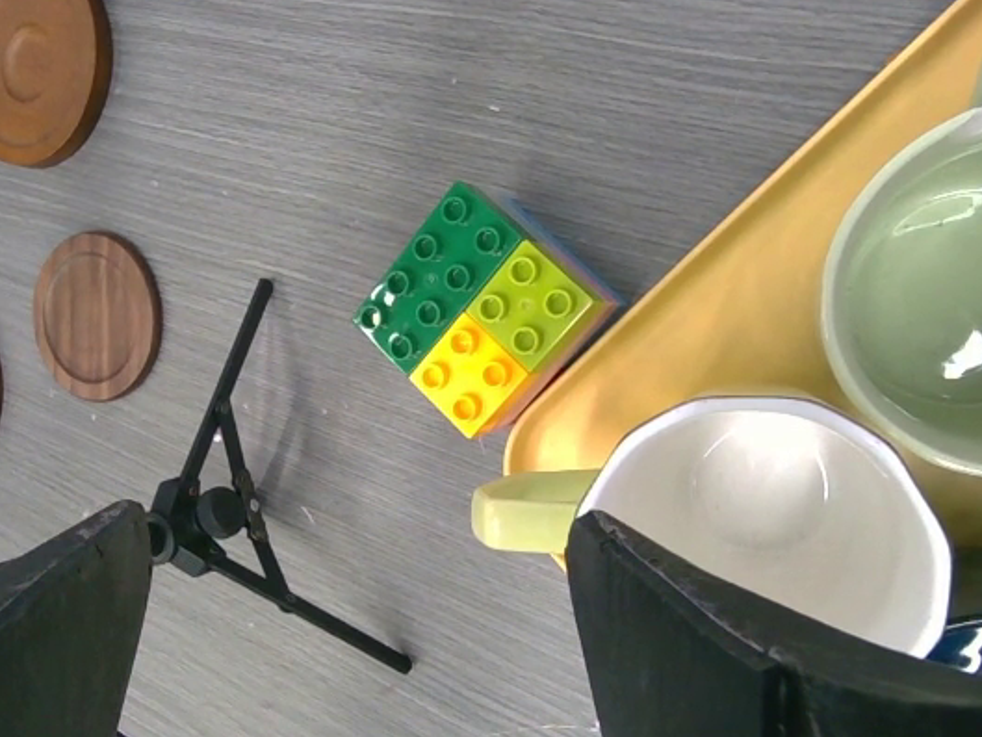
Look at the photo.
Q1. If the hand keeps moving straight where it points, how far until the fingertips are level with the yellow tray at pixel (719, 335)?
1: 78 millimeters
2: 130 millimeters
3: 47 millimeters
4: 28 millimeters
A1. 2

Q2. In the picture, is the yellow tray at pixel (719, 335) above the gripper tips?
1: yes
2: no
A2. 1

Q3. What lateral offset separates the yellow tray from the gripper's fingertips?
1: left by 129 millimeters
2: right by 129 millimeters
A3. 2

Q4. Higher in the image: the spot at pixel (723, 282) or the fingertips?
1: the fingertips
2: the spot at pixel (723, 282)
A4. 2

